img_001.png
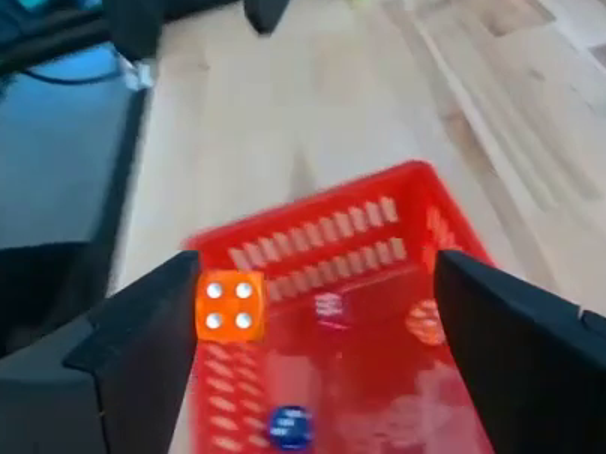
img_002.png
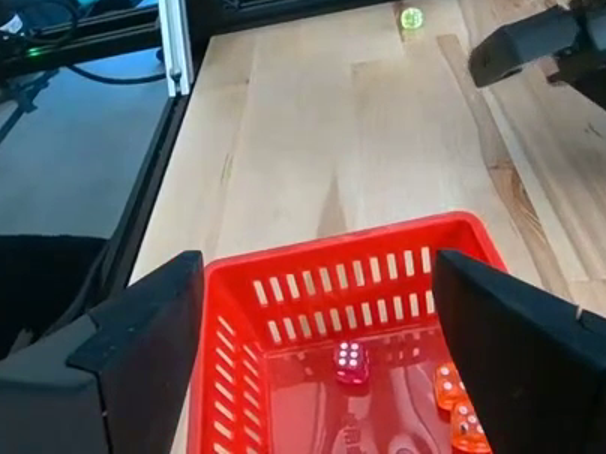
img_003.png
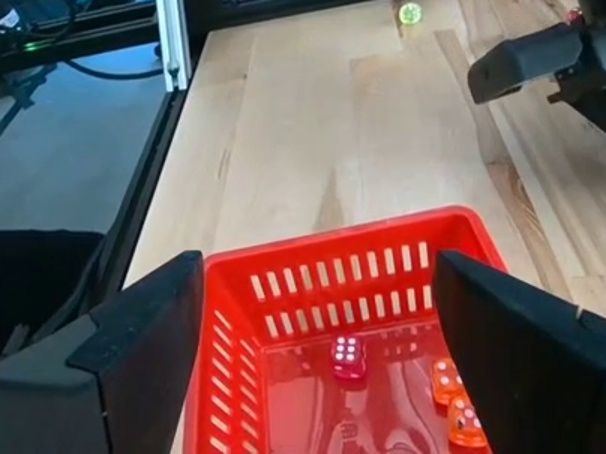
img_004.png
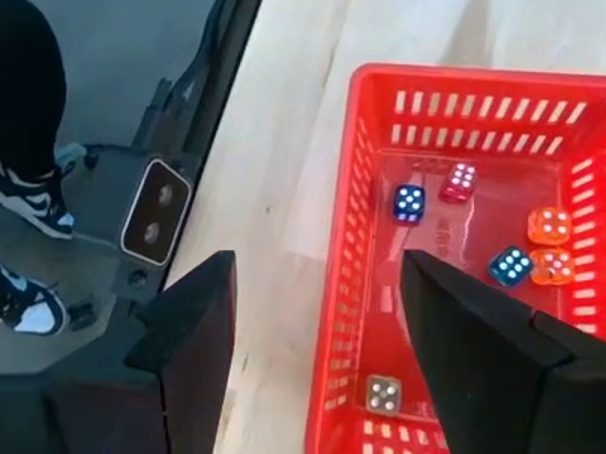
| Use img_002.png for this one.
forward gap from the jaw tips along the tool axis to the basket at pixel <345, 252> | 0.08 m |
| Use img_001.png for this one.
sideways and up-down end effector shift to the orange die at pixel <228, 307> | Left by 0.02 m, then down by 0.01 m |
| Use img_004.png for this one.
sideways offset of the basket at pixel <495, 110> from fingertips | Right by 0.08 m |
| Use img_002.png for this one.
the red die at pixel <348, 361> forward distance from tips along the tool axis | 0.07 m |
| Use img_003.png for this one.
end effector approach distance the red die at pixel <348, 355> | 0.07 m |
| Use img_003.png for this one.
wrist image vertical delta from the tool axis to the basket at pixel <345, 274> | Down by 0.05 m |
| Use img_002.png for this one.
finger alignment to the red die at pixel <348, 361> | Right by 0.02 m, then down by 0.09 m |
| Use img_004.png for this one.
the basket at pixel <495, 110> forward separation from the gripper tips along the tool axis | 0.11 m |
